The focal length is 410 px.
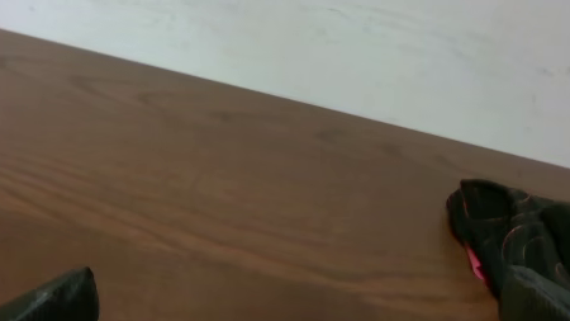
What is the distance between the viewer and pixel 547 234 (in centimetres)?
35.8

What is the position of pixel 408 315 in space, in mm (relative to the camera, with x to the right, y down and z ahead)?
(96, 120, 318)

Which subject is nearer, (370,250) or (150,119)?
(370,250)

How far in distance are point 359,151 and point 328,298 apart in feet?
0.814

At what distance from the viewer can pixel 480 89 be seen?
57.2 centimetres

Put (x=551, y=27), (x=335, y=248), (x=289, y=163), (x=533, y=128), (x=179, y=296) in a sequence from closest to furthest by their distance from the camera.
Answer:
(x=179, y=296)
(x=335, y=248)
(x=289, y=163)
(x=551, y=27)
(x=533, y=128)

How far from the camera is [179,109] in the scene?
0.530 meters

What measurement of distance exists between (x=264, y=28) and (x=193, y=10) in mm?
104

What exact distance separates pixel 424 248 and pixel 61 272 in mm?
306

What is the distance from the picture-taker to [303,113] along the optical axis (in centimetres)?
58.9

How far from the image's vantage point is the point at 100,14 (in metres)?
0.604

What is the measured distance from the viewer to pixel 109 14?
60.2 centimetres

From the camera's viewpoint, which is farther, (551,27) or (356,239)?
(551,27)

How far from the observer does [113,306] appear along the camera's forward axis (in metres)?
0.279

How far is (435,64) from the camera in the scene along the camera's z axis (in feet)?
1.852

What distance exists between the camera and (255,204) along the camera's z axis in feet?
1.308

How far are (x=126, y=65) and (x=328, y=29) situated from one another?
30.3 centimetres

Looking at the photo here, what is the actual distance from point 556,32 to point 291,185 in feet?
1.343

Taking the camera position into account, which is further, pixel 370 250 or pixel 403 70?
pixel 403 70

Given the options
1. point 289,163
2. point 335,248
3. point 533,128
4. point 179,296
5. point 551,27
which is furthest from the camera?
point 533,128

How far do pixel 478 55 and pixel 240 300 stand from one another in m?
0.458

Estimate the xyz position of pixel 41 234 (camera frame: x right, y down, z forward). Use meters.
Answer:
(-0.186, 0.056, 0.319)

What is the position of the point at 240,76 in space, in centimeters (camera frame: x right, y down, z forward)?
(-6.7, -12.6, 61.7)
